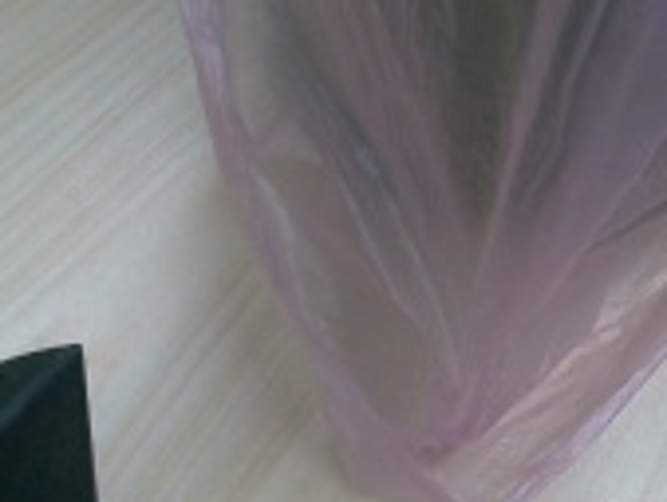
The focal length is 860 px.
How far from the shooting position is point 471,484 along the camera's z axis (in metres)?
0.206

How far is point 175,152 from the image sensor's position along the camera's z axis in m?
0.260

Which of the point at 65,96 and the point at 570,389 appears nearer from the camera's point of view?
the point at 570,389

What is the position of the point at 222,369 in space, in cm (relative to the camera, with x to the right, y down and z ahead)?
(-2.8, 3.1, 22.1)

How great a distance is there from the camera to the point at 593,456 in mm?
217

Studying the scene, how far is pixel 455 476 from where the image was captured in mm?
207

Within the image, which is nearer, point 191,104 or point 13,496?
point 13,496

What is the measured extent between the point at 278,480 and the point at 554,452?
0.234ft

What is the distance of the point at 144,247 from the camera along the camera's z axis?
0.787ft

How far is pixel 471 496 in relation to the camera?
0.205 metres

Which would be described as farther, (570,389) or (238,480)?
(570,389)

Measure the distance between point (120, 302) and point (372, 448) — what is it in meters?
0.078

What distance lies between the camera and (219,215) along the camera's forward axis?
248mm

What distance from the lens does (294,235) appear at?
24.1 centimetres

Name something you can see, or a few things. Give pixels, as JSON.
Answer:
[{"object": "pink bag", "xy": [518, 215]}]

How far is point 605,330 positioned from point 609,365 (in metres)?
0.011

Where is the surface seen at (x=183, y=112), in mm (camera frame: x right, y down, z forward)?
(-45, -42, 269)
